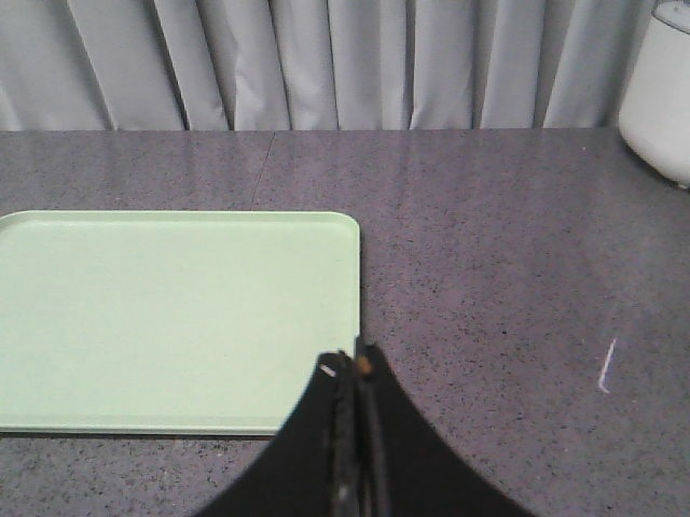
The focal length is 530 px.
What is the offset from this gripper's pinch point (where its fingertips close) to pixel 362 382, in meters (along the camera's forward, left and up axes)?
(-0.021, -0.001, 0.007)

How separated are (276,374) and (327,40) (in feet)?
1.539

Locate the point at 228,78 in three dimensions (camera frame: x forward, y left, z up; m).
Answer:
(0.739, 0.157, 0.233)

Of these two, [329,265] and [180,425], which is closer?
[180,425]

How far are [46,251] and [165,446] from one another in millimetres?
273

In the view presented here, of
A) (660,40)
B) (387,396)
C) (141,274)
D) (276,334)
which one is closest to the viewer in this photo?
(387,396)

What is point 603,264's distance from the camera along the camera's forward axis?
0.496 meters

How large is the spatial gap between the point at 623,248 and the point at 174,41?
588 millimetres

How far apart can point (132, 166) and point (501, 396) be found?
52.5 centimetres

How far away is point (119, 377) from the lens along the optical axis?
0.390 m

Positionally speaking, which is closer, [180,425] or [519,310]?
[180,425]

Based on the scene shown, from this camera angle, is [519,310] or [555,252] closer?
[519,310]

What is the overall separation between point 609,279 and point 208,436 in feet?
1.189

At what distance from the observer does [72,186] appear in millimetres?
631

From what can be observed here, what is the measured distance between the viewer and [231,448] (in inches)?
13.54

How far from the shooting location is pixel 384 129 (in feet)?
2.495

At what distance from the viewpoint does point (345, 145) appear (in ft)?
2.356

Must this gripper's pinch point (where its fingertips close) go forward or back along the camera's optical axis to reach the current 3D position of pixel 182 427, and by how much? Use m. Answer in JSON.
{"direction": "forward", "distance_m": 0.233}

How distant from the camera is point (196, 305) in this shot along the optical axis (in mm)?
454

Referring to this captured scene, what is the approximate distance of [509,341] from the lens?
417mm

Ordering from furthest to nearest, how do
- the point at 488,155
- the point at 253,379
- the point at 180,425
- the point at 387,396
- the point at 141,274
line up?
the point at 488,155 → the point at 141,274 → the point at 253,379 → the point at 180,425 → the point at 387,396

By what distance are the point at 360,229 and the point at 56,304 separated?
28.7 cm

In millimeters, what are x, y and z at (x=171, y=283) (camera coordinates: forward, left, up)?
(478, 152, -34)

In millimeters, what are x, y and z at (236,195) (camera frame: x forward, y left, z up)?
(613, 121, 58)

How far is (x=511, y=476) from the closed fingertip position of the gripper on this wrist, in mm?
257

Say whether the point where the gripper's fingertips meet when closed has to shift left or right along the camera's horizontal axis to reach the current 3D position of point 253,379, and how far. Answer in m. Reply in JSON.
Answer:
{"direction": "left", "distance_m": 0.067}

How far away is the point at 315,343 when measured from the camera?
41.6 centimetres
